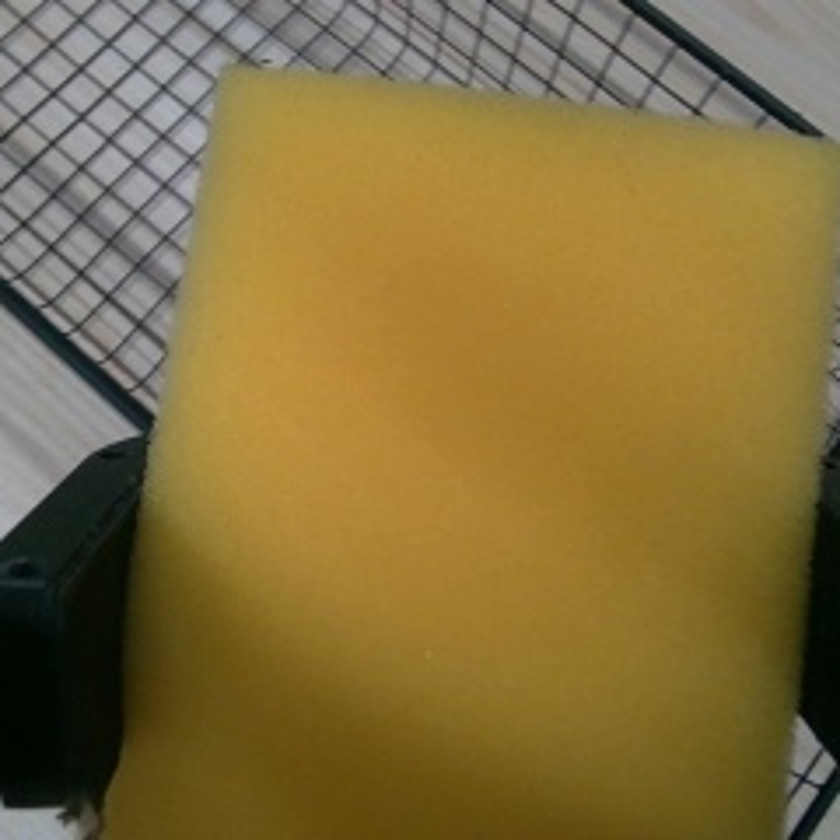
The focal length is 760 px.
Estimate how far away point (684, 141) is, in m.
0.070
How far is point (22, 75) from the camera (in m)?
0.248
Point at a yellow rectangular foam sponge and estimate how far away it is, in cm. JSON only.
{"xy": [477, 474], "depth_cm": 6.8}
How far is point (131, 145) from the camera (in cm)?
24.4
